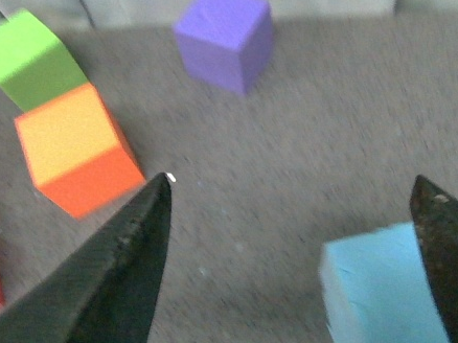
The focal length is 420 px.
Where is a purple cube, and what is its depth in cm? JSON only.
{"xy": [224, 29], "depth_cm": 33.8}
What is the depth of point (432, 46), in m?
0.401
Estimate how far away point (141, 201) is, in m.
0.087
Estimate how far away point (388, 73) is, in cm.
38.4
